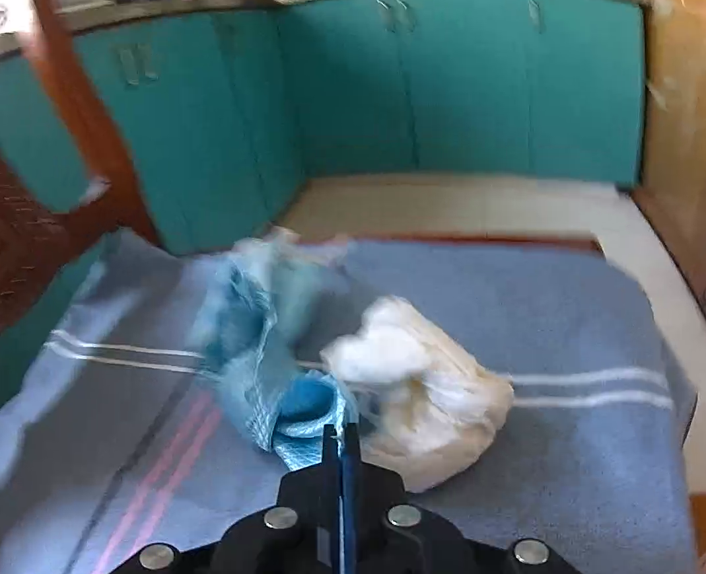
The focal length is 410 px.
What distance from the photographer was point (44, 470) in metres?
0.177

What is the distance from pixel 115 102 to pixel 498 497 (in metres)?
0.872

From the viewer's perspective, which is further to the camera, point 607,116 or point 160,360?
point 607,116

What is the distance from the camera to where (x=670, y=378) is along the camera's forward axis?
0.172 m

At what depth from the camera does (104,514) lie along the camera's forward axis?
0.500 ft

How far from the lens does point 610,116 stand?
1.110m

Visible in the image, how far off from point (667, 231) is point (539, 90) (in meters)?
0.613

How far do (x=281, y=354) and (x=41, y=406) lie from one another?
0.208m

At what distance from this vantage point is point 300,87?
1.355 metres

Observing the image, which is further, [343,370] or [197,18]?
[197,18]

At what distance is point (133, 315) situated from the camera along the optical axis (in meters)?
0.298

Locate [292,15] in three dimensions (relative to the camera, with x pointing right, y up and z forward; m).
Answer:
(-0.200, 0.965, 1.190)

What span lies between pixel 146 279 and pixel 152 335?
0.080 metres

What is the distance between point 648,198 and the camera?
1142 millimetres

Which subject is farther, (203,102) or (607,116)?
(607,116)

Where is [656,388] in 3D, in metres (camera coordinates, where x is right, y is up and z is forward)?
(0.150, -0.045, 0.154)

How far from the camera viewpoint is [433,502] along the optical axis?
139 mm

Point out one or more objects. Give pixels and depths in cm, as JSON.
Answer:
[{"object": "blue striped towel", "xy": [546, 500], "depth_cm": 12.8}, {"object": "crumpled blue cloth", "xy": [255, 355], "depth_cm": 18.0}]
